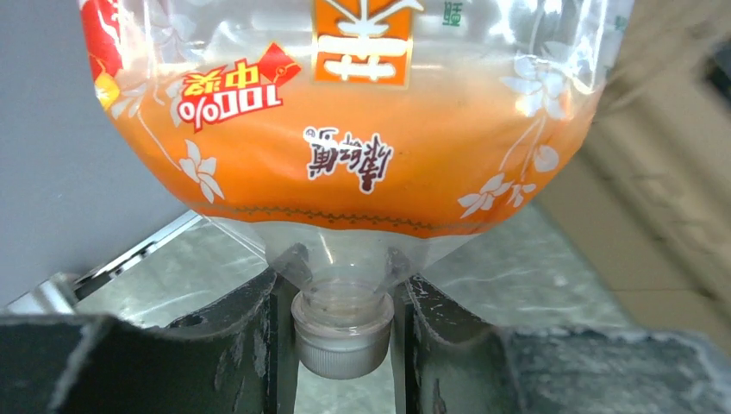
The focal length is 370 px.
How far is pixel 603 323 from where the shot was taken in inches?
18.18

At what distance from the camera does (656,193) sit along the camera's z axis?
301mm

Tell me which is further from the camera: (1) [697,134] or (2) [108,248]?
(2) [108,248]

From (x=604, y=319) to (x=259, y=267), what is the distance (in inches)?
16.81

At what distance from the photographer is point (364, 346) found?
0.338 feet

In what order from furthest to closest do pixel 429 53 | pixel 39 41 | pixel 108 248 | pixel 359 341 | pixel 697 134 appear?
1. pixel 108 248
2. pixel 697 134
3. pixel 39 41
4. pixel 359 341
5. pixel 429 53

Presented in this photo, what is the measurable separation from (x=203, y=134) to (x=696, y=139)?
0.351 meters

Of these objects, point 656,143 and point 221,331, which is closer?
point 221,331

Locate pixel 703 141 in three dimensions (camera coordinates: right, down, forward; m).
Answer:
(0.256, -0.051, 0.277)

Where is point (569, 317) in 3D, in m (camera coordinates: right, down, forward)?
(0.252, 0.133, 0.455)

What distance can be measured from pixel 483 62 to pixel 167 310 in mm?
400

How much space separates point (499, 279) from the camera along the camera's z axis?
1.474ft

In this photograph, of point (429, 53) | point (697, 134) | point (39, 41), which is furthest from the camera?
point (697, 134)

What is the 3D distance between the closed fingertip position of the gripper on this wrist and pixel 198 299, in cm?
29.6

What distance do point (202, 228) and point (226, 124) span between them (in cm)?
36.3

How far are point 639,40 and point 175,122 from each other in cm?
34.3

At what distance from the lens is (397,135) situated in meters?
0.068

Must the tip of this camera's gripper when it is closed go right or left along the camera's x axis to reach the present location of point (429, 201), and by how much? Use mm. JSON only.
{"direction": "right", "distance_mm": 19}

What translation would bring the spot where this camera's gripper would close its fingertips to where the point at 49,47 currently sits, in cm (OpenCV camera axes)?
(-14.2, -9.3, 2.3)

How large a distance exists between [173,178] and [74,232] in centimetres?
31.9

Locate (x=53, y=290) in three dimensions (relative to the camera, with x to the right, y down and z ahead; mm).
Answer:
(-304, 79, 359)

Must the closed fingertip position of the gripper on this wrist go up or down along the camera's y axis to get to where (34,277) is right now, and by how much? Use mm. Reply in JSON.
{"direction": "down", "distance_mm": 45}

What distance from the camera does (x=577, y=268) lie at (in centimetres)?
47.2

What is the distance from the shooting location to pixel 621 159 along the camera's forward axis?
307 millimetres

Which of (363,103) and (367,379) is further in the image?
(367,379)

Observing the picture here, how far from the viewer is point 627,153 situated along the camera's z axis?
0.301 m

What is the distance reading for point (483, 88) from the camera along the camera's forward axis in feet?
0.218
